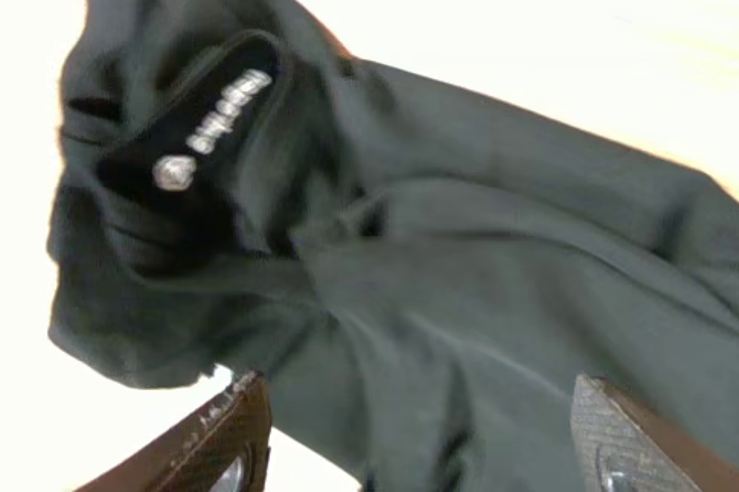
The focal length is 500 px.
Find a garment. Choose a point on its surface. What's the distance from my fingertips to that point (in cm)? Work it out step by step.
Where the fingertips would meet: at (431, 397), depth ≈ 9.5 cm
Garment: at (415, 250), depth ≈ 21.4 cm
Ahead = object depth - fingertip depth = 21.4 - 9.5 = 11.9 cm
Right of the fingertips ≈ -0.7 cm
Down from the fingertips ≈ -2.0 cm
Distance = sqrt(ahead^2 + right^2 + down^2) = sqrt(11.9^2 + (-0.7)^2 + (-2.0)^2) = 12.1 cm
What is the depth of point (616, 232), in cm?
20.6
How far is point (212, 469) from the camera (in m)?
0.069
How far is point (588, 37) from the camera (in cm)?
21.6
